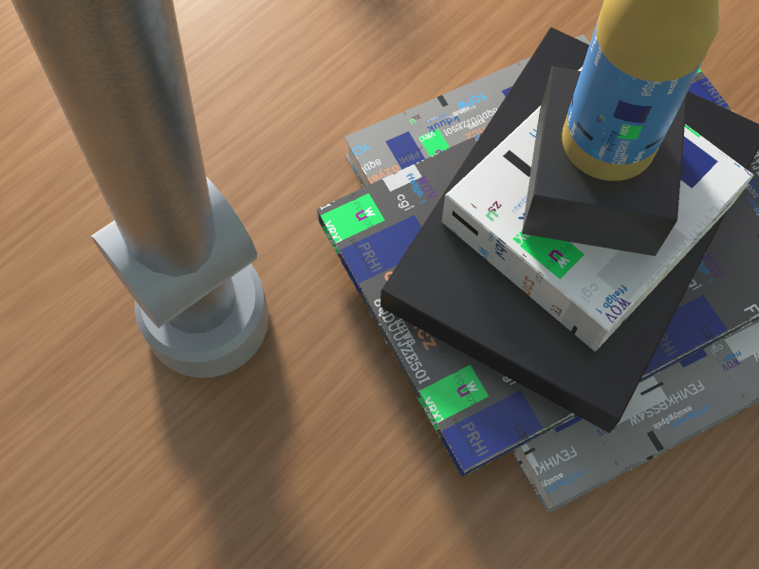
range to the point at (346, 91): 62.3 centimeters.
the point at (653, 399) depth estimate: 52.2 centimeters.
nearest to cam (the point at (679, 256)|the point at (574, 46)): The point at (679, 256).
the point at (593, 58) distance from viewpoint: 39.2 centimeters.
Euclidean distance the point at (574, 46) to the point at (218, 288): 24.7 centimeters.
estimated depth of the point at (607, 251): 47.8 centimeters.
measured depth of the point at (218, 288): 49.1 centimeters.
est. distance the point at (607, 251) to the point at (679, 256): 3.9 centimeters.
